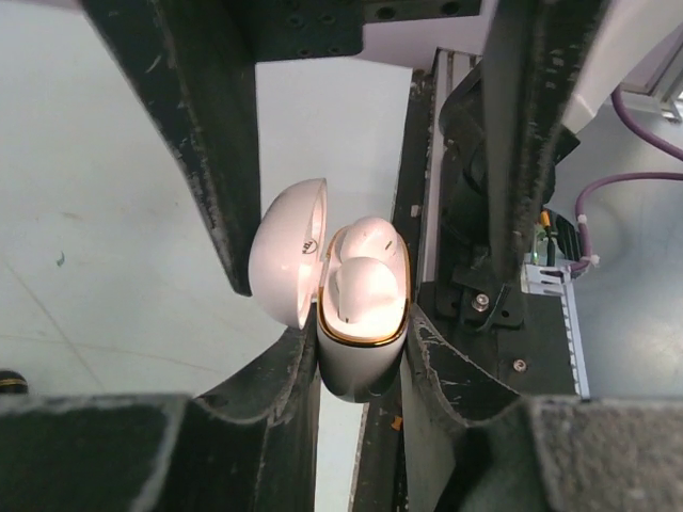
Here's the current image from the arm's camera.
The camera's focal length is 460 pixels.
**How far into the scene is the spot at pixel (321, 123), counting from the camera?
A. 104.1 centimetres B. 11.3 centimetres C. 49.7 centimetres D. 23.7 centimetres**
C.

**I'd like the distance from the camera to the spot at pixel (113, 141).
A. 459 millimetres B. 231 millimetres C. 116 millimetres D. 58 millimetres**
A.

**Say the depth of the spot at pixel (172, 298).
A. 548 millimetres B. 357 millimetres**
B.

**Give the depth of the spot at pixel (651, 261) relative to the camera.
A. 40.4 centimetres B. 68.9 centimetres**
A.

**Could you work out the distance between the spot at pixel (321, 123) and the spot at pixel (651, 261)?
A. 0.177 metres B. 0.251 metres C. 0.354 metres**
C.

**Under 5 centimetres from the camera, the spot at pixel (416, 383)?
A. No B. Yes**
A.

